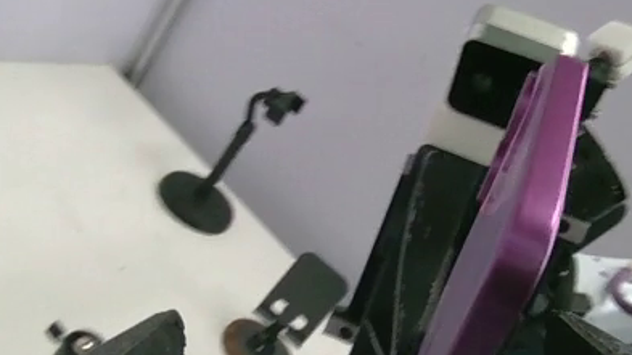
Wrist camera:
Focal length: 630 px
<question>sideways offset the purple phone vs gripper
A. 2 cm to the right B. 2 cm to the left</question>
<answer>A</answer>
